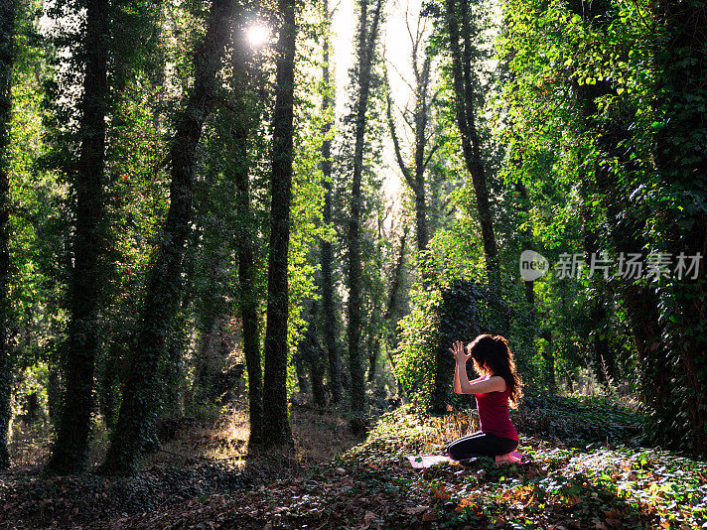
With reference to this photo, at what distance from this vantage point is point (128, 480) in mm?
9426

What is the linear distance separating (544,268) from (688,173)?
15.5m

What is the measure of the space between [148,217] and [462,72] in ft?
38.4

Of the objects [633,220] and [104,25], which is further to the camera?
[104,25]

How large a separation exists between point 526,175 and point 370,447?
8657 millimetres

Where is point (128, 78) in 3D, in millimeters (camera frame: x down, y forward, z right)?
(-4445, 12035, -5371)

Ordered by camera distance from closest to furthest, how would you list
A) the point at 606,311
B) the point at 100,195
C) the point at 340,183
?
1. the point at 606,311
2. the point at 100,195
3. the point at 340,183

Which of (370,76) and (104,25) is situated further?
(370,76)

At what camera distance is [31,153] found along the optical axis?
15552mm

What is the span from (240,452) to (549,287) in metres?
14.2

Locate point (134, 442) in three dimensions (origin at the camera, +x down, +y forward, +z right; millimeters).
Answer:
(3535, 10056, -4368)

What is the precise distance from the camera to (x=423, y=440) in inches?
375

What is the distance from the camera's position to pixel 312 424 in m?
19.5

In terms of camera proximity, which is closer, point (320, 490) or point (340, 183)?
point (320, 490)

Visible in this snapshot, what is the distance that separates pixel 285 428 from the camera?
12.8 m

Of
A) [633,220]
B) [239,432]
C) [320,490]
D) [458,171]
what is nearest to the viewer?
[320,490]

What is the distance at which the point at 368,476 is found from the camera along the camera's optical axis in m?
6.69

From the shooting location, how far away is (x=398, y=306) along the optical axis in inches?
1369

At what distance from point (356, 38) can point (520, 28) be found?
12.4 meters

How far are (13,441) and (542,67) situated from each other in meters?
23.7

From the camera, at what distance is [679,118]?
6861 millimetres

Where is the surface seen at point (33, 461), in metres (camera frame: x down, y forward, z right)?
(6.27, 16.05, -10.24)

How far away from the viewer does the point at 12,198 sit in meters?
14.8
